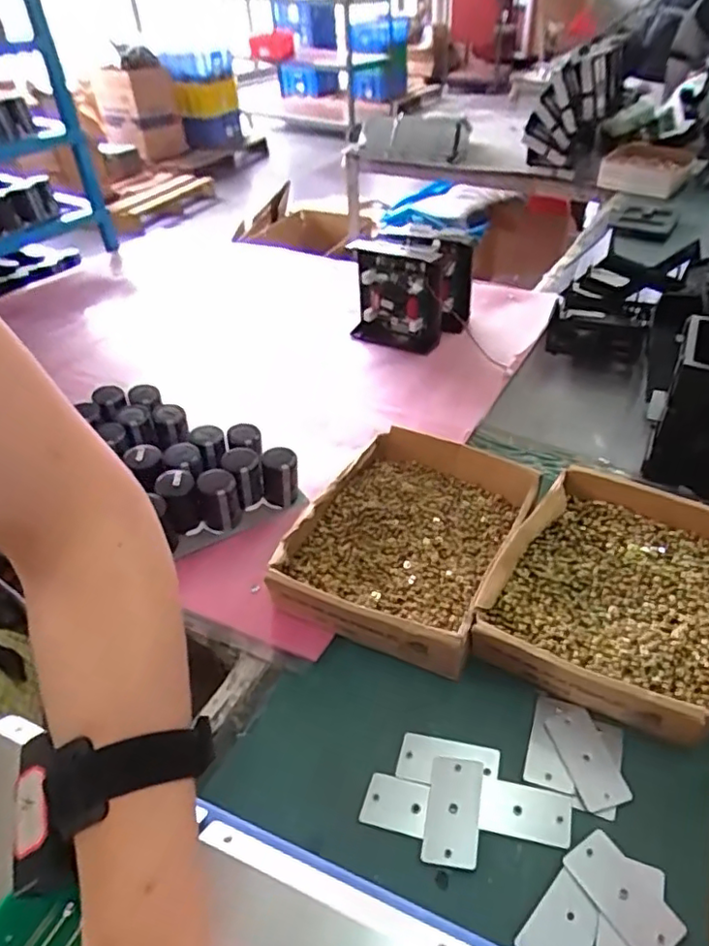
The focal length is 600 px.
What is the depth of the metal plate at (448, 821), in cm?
39.7
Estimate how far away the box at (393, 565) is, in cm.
54.2
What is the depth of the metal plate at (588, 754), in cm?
42.1
